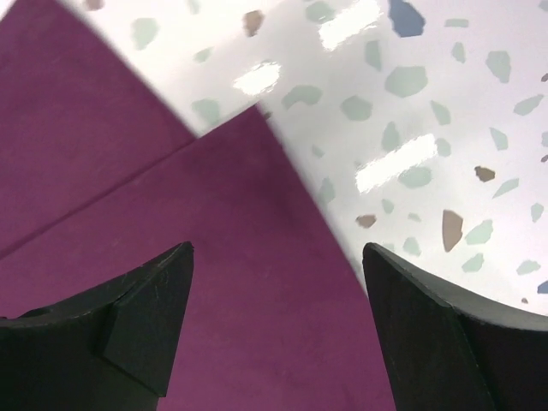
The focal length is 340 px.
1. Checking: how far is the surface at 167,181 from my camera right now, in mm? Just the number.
188
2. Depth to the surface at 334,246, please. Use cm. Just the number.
20.2
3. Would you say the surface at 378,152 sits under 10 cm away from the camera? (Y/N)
N
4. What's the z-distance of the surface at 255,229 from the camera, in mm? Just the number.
199
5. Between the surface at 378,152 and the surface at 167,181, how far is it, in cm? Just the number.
11.6
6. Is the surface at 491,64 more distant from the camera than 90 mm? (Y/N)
Y
